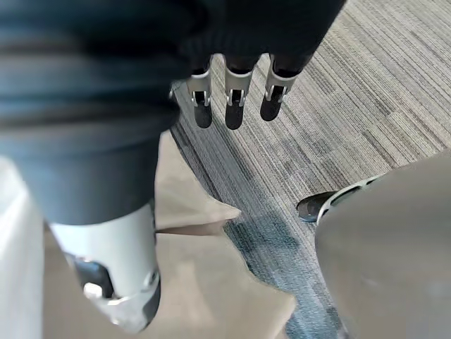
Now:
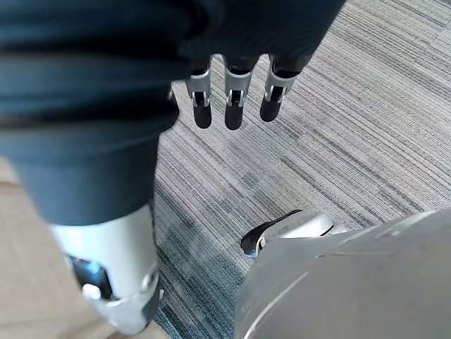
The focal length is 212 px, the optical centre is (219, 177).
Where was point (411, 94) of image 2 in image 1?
out of view
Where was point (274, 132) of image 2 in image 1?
[362, 103]
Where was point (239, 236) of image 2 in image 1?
[296, 199]
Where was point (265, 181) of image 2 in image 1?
[338, 151]
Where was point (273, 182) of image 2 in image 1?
[347, 155]
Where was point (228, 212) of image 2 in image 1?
[290, 174]
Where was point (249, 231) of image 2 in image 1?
[307, 196]
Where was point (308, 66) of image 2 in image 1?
[419, 39]
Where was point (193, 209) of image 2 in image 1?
[255, 164]
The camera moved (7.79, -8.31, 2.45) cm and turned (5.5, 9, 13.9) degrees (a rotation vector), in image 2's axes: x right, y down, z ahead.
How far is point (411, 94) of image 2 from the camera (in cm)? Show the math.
Match in image 1: out of view, so can't triangulate
Estimated depth ≈ 54.0 cm
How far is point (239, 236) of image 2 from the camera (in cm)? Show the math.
Match in image 1: (296, 199)
Lens distortion: small
Corrected for the turn = (296, 199) rotated by (-5.5, -9, -13.9) degrees = (266, 204)
Parallax in y = 204 − 236 = -32 px
Pixels from centre = 204 − 177 = 27 px
Depth = (focal length × move down − pixels from centre × move ahead) ÷ parallax = (212 × (-8.31) − 27 × 2.45) ÷ (-32) = (-1761.72 − 66.15) ÷ (-32) = -1827.87 ÷ (-32) = 57.1 cm
